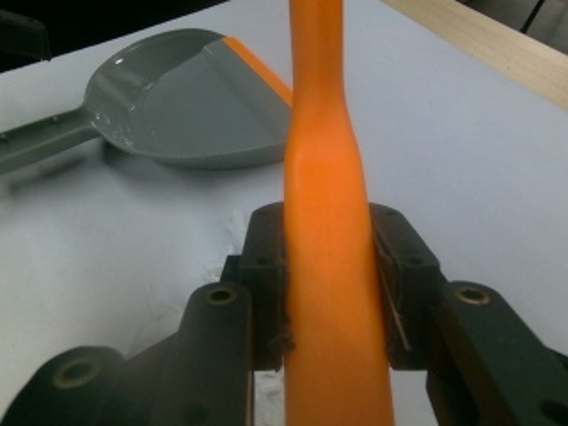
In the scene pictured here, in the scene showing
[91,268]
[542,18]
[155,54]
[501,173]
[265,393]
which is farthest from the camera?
[542,18]

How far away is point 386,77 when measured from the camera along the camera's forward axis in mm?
327

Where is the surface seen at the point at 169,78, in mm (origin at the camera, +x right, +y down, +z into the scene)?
(-102, -120, 345)

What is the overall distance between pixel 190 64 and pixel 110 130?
0.120 m

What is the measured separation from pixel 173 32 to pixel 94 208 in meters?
0.189

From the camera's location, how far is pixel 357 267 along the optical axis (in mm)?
85

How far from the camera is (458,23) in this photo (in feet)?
1.327

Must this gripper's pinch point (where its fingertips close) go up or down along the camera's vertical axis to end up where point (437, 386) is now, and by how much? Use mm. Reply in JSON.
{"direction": "down", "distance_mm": 23}

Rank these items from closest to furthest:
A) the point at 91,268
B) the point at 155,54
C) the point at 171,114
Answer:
the point at 91,268 → the point at 171,114 → the point at 155,54

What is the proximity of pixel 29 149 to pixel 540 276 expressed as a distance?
1.034 ft

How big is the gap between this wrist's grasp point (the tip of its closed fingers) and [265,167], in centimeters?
16.7

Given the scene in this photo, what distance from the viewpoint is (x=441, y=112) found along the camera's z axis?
0.963 ft

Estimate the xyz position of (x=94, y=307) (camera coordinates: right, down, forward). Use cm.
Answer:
(-10.6, 5.3, 21.7)

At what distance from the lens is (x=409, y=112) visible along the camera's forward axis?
296 millimetres

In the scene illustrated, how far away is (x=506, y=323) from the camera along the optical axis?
0.199 feet

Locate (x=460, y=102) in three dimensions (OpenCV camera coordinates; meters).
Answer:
(0.139, -0.087, 0.299)

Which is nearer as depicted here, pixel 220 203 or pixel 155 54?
pixel 220 203

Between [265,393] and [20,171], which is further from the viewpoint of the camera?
[20,171]

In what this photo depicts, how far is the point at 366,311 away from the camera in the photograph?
8.1 cm

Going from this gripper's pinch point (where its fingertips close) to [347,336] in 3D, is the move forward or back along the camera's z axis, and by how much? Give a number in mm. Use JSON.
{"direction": "back", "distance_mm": 34}

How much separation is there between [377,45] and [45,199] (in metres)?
0.305

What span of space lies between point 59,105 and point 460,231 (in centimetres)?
33.6

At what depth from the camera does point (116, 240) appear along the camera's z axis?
0.244 m

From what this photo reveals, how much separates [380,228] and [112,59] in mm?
304

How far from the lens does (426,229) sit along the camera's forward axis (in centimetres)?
23.2

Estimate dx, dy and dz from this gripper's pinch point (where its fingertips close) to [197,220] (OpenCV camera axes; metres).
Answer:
(-0.066, -0.003, 0.136)

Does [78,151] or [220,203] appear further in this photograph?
[78,151]
